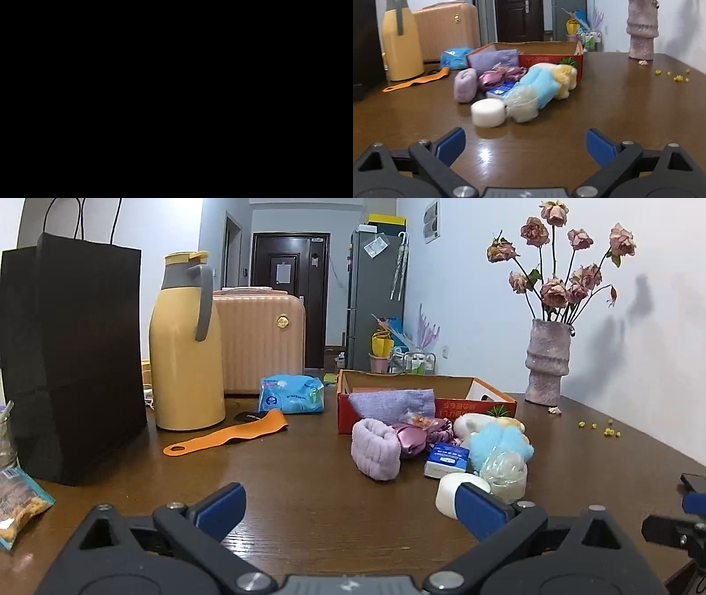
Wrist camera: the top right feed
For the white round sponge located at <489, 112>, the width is 6.0cm.
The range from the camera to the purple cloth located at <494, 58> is 54.0cm.
